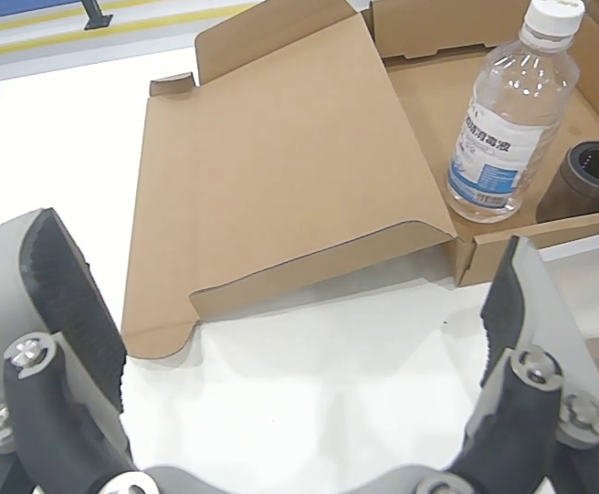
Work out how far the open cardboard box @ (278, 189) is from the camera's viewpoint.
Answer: 38.1 centimetres
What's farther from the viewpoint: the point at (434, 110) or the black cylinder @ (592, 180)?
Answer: the point at (434, 110)
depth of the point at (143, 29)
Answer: 218.5 centimetres
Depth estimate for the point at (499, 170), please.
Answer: 32.6 centimetres
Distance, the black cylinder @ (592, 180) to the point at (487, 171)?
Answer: 7.0 centimetres
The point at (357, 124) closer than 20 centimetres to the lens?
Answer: no
